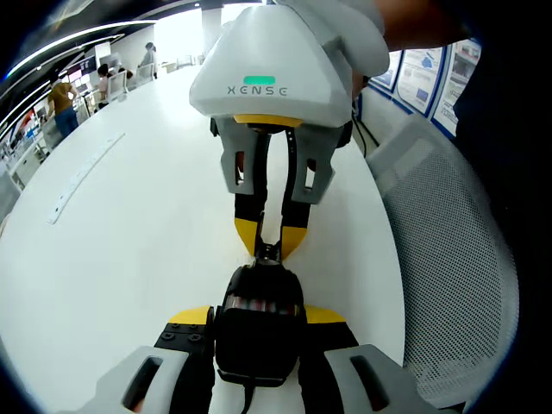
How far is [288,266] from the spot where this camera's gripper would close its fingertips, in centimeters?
6.7

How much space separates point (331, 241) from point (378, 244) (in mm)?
69

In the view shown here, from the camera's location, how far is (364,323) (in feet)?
0.475

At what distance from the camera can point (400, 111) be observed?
52.90 inches

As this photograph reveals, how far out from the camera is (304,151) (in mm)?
122

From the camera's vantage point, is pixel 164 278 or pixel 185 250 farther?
pixel 185 250

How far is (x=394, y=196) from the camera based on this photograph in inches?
10.31

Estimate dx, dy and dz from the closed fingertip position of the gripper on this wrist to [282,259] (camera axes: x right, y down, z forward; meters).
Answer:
(0.013, -0.018, 0.061)

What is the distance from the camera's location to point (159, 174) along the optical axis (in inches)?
9.62

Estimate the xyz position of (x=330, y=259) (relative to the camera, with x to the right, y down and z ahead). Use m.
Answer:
(0.070, 0.044, 0.187)

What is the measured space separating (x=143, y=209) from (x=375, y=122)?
2673 mm

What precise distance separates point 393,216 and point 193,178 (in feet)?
1.056

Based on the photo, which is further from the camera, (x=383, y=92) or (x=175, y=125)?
(x=383, y=92)

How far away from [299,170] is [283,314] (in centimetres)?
9.8

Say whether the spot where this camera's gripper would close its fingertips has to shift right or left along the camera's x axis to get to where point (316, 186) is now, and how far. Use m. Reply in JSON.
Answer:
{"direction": "right", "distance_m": 0.035}

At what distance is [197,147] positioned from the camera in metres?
0.290

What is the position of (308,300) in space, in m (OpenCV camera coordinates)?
(0.040, 0.078, 0.159)

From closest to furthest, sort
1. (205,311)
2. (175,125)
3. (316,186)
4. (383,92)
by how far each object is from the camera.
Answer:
(205,311)
(316,186)
(175,125)
(383,92)

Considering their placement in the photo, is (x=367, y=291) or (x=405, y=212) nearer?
(x=367, y=291)

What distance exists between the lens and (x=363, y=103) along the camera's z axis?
2.063 m

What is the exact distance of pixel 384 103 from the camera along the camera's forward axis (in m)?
1.588

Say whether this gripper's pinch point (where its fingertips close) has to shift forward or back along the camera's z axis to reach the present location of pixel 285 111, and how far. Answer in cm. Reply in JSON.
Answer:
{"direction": "back", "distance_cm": 5.9}

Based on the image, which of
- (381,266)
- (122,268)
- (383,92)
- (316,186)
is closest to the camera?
(316,186)

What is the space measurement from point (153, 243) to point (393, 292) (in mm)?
284

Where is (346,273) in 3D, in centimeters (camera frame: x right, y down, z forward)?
(8.6, 6.0, 17.7)

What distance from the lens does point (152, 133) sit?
0.327 m

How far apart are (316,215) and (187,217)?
156 mm
